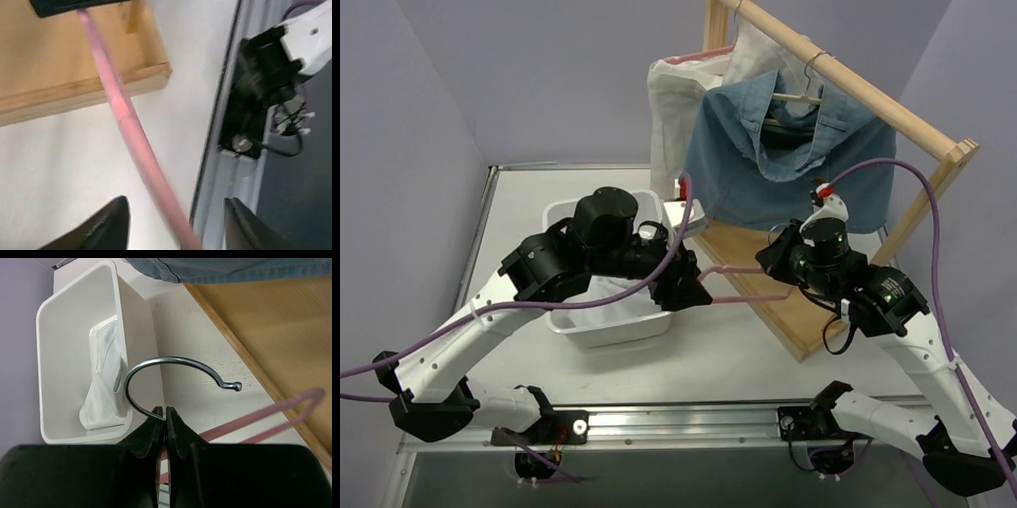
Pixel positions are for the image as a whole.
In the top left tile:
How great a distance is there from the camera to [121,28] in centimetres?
57.5

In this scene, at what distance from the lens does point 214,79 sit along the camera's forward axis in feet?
1.929

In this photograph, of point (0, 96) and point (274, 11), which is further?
point (274, 11)

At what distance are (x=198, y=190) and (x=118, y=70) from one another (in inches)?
8.14

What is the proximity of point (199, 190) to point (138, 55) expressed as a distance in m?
0.218

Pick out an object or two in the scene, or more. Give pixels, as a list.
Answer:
- bar [138,146]

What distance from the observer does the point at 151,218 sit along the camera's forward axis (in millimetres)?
496

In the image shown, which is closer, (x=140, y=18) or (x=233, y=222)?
(x=233, y=222)

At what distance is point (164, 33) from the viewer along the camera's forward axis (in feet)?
1.964

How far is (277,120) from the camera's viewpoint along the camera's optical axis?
0.580 m

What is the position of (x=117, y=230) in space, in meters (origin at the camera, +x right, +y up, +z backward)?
(-0.017, -0.037, -0.128)

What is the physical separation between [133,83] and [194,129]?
0.112m

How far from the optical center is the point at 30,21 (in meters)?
0.552

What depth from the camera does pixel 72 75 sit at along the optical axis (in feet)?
1.757

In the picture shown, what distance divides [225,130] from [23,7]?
338 mm

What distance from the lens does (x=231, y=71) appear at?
595 mm

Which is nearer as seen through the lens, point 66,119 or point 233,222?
point 233,222

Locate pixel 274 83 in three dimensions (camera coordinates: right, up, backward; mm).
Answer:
(132, 50, -449)
